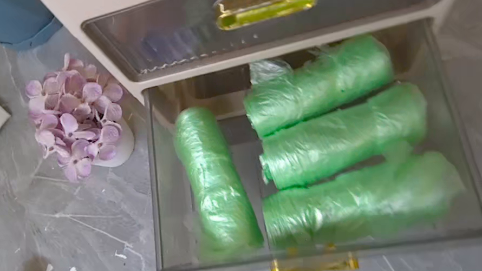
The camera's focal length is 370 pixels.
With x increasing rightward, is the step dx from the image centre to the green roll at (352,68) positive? Yes
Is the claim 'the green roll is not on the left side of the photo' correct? Yes
